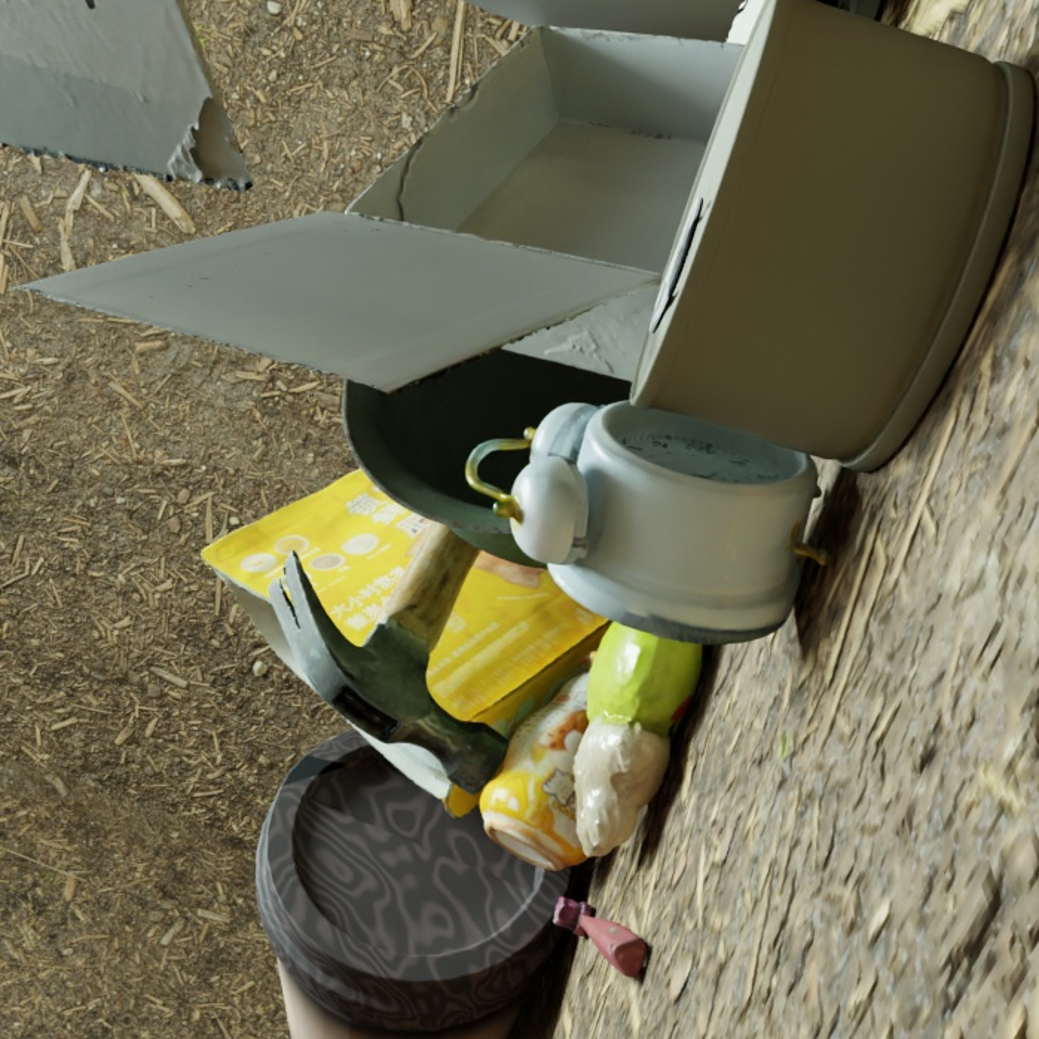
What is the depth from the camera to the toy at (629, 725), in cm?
58.6
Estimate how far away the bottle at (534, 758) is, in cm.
69.6
